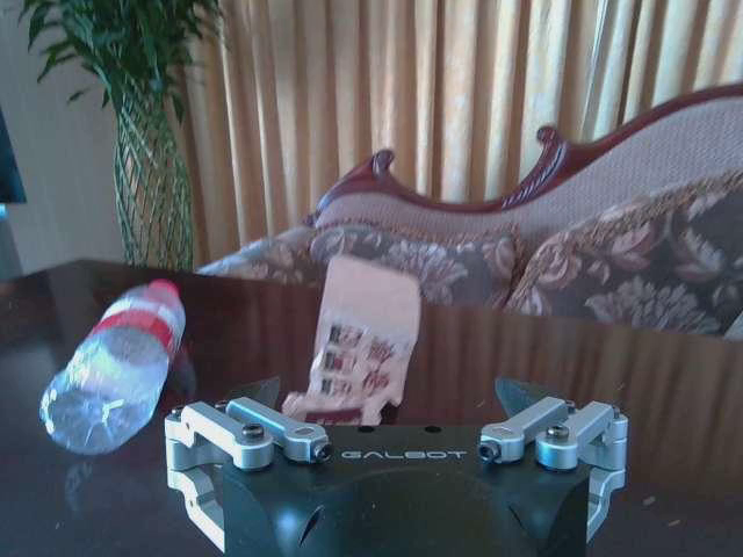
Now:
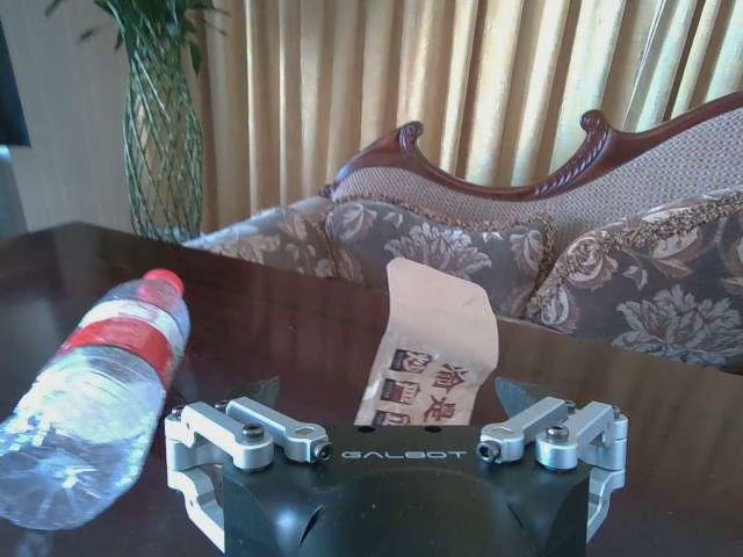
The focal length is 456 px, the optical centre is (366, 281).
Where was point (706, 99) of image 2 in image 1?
[651, 107]
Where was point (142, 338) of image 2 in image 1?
[148, 322]
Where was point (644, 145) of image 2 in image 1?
[596, 153]
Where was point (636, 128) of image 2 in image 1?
[592, 138]
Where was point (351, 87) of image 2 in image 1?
[326, 123]
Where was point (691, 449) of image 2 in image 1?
[578, 376]
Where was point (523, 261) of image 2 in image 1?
[496, 268]
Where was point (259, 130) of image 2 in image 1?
[243, 170]
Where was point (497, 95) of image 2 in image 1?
[462, 119]
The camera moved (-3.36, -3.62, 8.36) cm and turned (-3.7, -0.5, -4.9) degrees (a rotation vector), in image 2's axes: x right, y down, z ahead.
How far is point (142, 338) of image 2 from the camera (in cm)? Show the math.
In image 1: (148, 322)
Lens distortion: small
Without the rotation = (148, 322) rotated by (3.7, 0.5, 4.9) degrees = (152, 274)
Parallax in y = 274 - 338 = -64 px
Pixels from centre = 274 - 281 = -7 px
Depth = (focal length · move down - pixels from centre · move ahead) / parallax = (456 · (-3.62) - (-7) · 8.36) / (-64) = (-1650.72 - (-58.52)) / (-64) = -1592.2 / (-64) = 24.9 cm
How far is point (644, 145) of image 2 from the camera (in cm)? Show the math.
In image 1: (596, 153)
Lens distortion: small
Without the rotation = (596, 153) rotated by (3.7, 0.5, 4.9) degrees = (617, 141)
Parallax in x = 617 - 644 = -27 px
Pixels from centre = 617 - 366 = 251 px
Depth = (focal length · move right - pixels from centre · move ahead) / parallax = (456 · (-3.36) - 251 · 8.36) / (-27) = (-1532.16 - 2098.36) / (-27) = -3630.52 / (-27) = 134.5 cm
